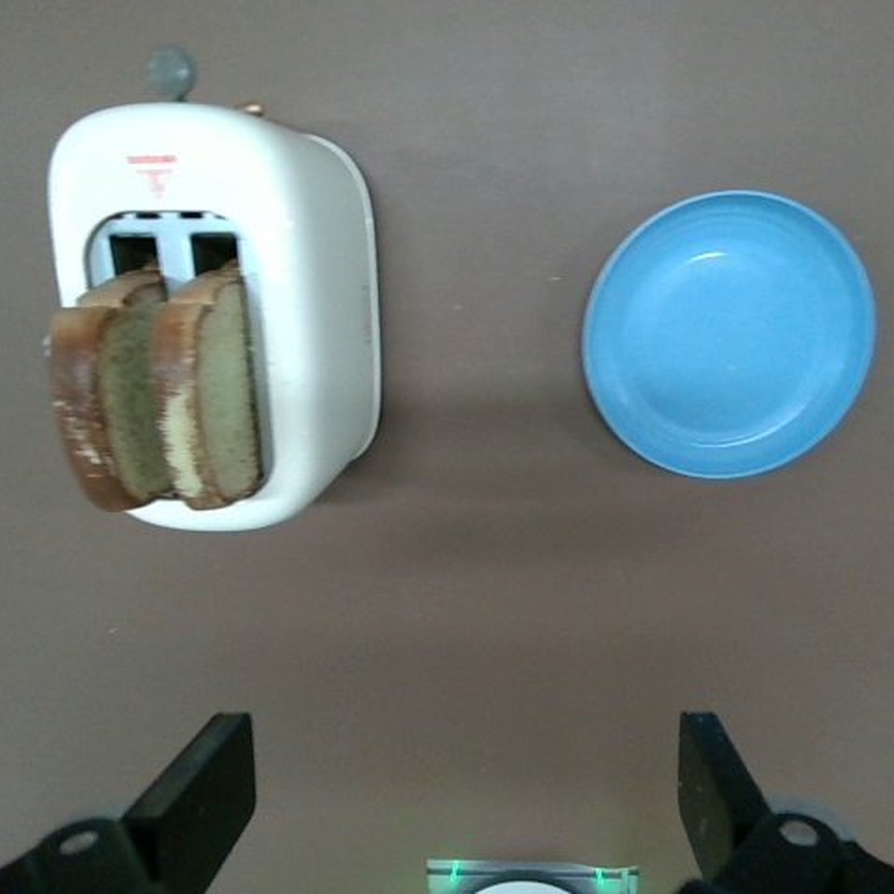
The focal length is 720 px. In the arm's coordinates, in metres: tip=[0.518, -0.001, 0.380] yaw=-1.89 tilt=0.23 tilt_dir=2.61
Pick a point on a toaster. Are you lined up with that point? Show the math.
Toaster: pixel (313, 280)
Where the gripper would land: (525, 376)
Error right in the picture ~ -0.106 m
Error up in the picture ~ 0.082 m
Picture right, in the arm's axes = (cos(yaw), sin(yaw)) = (cos(-1.89), sin(-1.89)) = (-0.314, -0.949)
Picture up, in the arm's axes = (-sin(yaw), cos(yaw)) = (0.949, -0.314)
Move = error right * picture right + error up * picture up = -0.106 * (-0.314, -0.949) + 0.082 * (0.949, -0.314) = (0.111, 0.075) m
New position = tip + move = (0.518, -0.001) + (0.111, 0.075) = (0.629, 0.074) m
Length of the move = sqrt(0.111**2 + 0.075**2) = 0.134 m
Lined up (within 0.02 m)? 0.134 >= 0.02, so no
